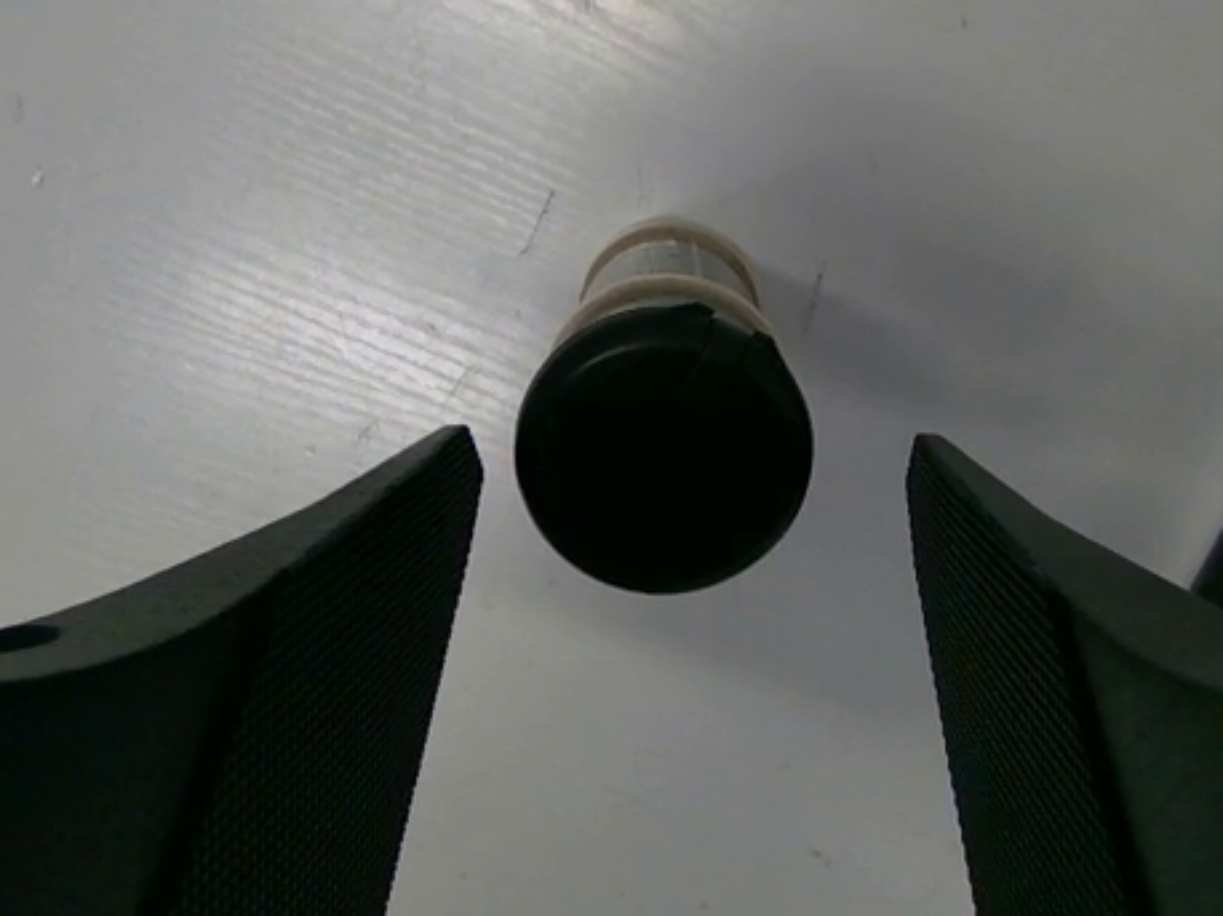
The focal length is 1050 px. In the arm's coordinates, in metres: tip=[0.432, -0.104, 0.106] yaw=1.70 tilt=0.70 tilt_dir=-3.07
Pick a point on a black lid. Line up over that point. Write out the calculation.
Black lid: pixel (666, 441)
Where the gripper would land: (686, 448)
Gap right in the picture ≈ -0.002 m
Gap up in the picture ≈ 0.004 m
Picture right, in the arm's axes = (cos(yaw), sin(yaw)) = (cos(1.70), sin(1.70)) = (-0.129, 0.992)
Picture up, in the arm's axes = (-sin(yaw), cos(yaw)) = (-0.992, -0.129)
Move = gap right × picture right + gap up × picture up = -0.002 × (-0.129, 0.992) + 0.004 × (-0.992, -0.129) = (-0.004, -0.003) m
Target = tip + move = (0.432, -0.104) + (-0.004, -0.003) = (0.428, -0.107) m
Distance to move = √((-0.004)² + (-0.003)²) = 0.005 m
Already lined up (within 0.02 m)? 0.005 < 0.02, so yes
